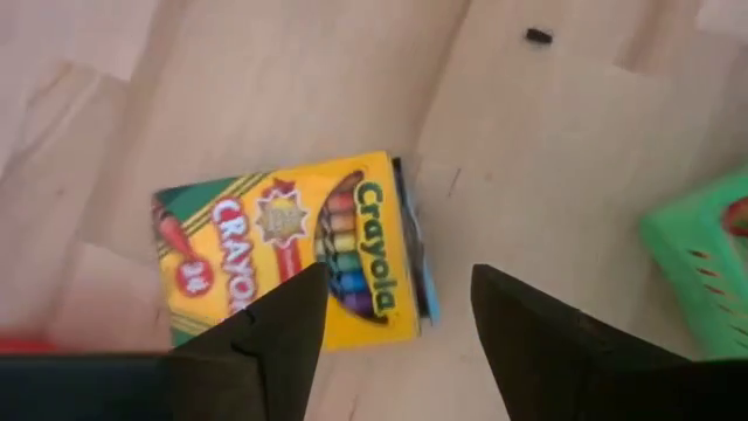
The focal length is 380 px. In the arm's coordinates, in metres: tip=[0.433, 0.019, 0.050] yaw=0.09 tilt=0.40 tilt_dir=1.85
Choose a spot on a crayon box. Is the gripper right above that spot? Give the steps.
Crayon box: pixel (248, 227)
Spot straight below the gripper: (407, 266)
Error right in the picture ≈ -0.061 m
Error up in the picture ≈ 0.015 m
Picture right, in the arm's axes = (cos(yaw), sin(yaw)) = (cos(0.09), sin(0.09)) = (0.996, 0.090)
Picture up, in the arm's axes = (-sin(yaw), cos(yaw)) = (-0.090, 0.996)
Move = error right × picture right + error up × picture up = -0.061 × (0.996, 0.090) + 0.015 × (-0.090, 0.996) = (-0.062, 0.009) m
Target = tip + move = (0.433, 0.019) + (-0.062, 0.009) = (0.371, 0.028) m
Distance to move = √((-0.062)² + 0.009²) = 0.063 m
Lined up (within 0.02 m)? 0.063 ≥ 0.02, so no
